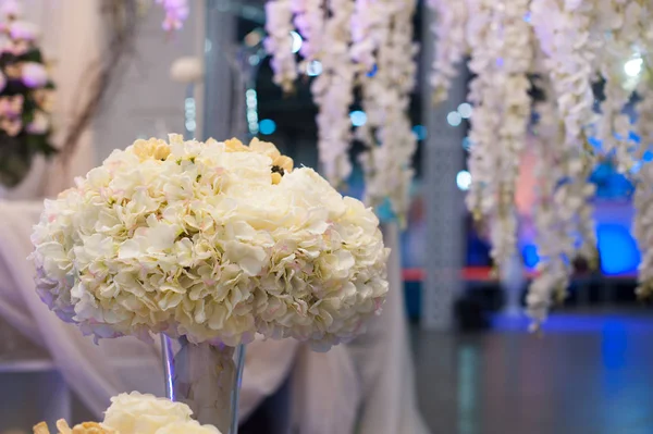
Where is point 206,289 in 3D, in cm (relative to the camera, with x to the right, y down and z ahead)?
(-14, 9, 109)

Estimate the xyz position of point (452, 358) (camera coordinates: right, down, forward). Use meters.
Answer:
(0.90, 1.01, 6.52)

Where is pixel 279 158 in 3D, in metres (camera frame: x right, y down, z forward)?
(-0.07, -0.08, 1.31)

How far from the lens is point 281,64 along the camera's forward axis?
9.80 ft

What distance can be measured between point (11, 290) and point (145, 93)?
2151mm

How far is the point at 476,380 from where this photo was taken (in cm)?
539

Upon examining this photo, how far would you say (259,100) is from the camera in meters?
9.08

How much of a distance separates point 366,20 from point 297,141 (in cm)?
762

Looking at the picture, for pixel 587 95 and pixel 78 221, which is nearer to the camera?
pixel 78 221

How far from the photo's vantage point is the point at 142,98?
14.7 feet

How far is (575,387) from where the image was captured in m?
5.11

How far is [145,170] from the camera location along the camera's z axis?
3.75 feet

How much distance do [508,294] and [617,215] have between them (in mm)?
2258

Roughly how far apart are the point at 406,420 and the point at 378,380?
189 mm

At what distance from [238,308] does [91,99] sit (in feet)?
11.3

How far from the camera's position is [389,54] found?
296 cm

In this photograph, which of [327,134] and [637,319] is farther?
[637,319]

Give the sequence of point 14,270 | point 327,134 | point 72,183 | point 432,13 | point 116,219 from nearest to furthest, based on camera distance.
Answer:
point 116,219 < point 14,270 < point 327,134 < point 72,183 < point 432,13

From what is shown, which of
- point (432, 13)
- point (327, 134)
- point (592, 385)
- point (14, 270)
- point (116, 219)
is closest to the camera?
point (116, 219)

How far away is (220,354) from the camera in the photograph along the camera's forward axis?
4.06ft

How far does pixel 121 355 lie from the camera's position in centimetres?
260

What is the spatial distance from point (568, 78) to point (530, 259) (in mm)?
9277

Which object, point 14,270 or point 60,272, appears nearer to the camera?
point 60,272
